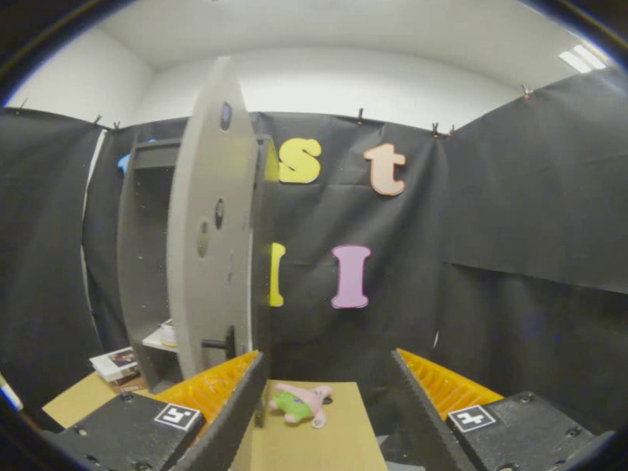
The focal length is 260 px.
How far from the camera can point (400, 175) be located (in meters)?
1.09

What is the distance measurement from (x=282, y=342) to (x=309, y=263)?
438 millimetres

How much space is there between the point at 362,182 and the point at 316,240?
35.7 cm

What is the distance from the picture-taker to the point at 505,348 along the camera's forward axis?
0.61 m

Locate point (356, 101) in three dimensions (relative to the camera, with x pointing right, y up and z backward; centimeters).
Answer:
(21.3, 82.2, -117.0)

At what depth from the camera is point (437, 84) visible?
120.2cm

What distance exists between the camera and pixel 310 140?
1.10 metres

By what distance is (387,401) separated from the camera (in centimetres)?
107.2

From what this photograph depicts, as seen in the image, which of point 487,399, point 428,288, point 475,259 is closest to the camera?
point 487,399

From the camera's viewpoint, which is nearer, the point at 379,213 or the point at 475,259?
the point at 475,259

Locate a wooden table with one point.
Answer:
[317,455]

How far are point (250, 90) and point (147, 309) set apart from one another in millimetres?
1304

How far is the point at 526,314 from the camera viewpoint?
566mm

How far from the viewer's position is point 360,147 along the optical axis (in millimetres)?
1100

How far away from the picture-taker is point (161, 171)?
1.860 feet

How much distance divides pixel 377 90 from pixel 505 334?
4.773 feet

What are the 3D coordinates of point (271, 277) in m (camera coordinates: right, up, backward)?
(-0.181, -0.205, -1.066)
